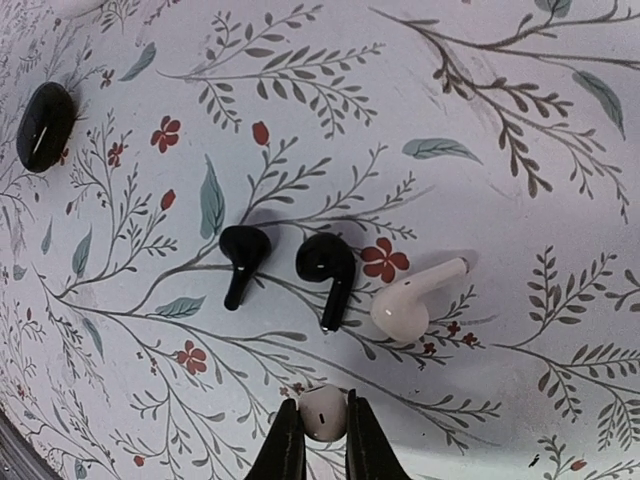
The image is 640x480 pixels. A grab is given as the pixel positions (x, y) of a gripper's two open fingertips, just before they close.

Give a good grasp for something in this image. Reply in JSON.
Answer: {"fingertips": [[402, 391], [428, 194]]}

